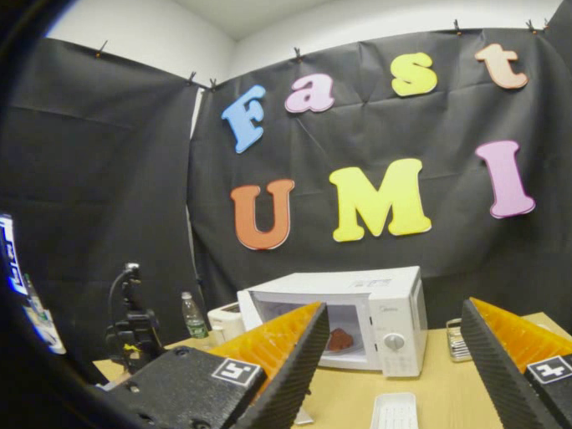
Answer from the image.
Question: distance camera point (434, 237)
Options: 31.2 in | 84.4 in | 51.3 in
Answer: 31.2 in

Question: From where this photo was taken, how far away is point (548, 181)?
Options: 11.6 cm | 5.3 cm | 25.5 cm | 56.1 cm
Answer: 56.1 cm

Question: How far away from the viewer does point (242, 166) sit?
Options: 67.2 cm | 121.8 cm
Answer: 121.8 cm

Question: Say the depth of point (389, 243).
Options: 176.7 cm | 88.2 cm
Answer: 88.2 cm

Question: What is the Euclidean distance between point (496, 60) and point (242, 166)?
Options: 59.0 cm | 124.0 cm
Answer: 124.0 cm

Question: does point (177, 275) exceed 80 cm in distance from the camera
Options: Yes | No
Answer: Yes

